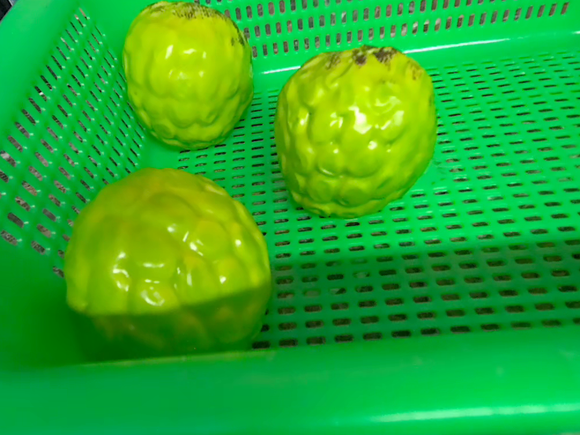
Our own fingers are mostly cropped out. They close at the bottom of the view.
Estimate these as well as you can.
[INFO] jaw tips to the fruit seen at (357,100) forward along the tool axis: 0.096 meters
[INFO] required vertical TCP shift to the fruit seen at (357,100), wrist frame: 0.053 meters up
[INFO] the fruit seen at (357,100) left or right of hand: right
